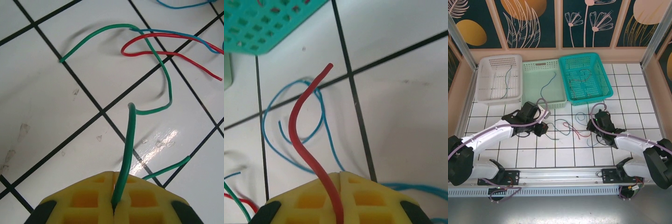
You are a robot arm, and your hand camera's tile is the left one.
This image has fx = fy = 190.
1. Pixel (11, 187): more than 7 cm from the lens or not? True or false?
true
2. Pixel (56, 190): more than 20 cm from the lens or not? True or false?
false
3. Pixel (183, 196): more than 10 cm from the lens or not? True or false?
true
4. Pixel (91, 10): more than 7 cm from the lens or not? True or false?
true
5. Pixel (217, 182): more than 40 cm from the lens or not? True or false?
false
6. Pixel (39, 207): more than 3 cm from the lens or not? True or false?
true
